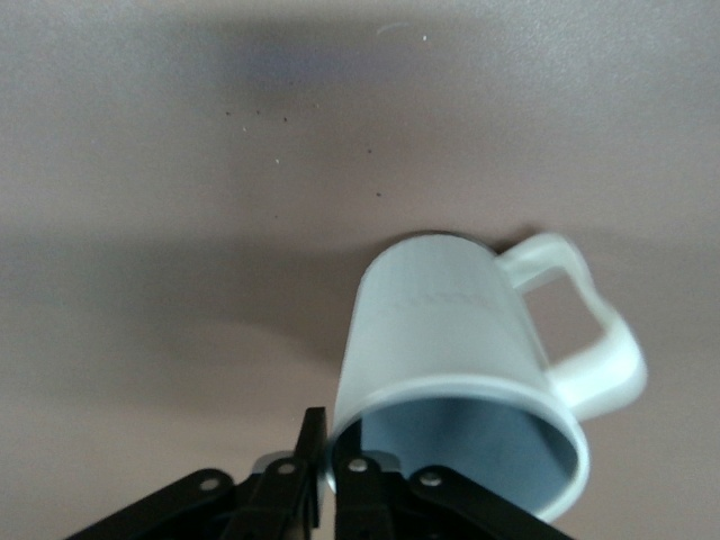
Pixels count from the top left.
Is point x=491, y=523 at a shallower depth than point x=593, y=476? Yes.
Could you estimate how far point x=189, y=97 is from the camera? 19.2cm.
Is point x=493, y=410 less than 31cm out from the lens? Yes.
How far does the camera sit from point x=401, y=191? 19.8cm.
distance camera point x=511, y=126 17.9cm.
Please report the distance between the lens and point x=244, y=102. 18.9cm.
